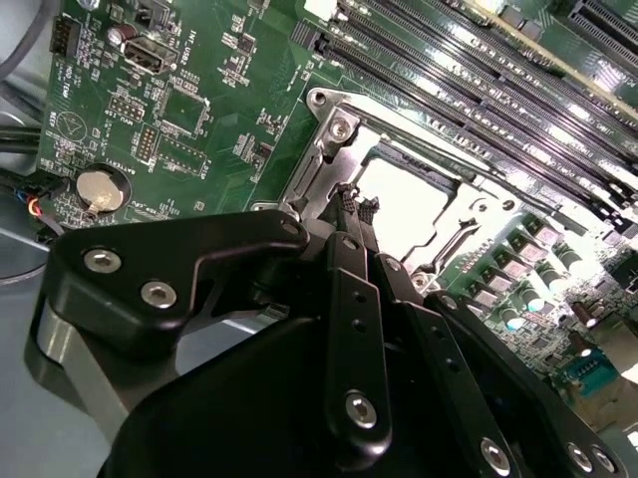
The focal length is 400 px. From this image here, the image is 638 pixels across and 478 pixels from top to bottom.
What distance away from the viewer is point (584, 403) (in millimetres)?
219

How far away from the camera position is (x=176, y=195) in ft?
0.579

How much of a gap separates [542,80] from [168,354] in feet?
0.497

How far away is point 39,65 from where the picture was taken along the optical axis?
16.3 centimetres

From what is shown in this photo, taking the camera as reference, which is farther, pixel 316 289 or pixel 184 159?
pixel 184 159

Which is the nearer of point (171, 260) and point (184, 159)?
point (171, 260)

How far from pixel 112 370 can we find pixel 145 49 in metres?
0.110

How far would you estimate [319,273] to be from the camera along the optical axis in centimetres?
11.1

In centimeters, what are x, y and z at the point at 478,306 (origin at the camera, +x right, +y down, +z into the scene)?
(8.1, 3.5, 19.7)

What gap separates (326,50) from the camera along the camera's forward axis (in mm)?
131

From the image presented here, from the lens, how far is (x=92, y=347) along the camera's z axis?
0.069 m

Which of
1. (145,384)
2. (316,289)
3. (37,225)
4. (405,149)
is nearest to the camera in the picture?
(145,384)

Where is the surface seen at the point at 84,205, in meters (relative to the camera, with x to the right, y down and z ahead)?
(-0.104, -0.014, 0.175)

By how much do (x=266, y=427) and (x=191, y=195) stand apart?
0.132 meters

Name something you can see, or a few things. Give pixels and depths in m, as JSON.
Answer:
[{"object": "socket", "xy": [334, 150], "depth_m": 0.158}, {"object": "chip", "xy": [405, 204], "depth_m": 0.166}, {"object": "green board", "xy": [230, 94], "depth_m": 0.152}]

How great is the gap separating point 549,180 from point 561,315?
8.4cm

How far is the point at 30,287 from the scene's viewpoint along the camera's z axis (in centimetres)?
16.9

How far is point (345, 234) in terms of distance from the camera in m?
0.128
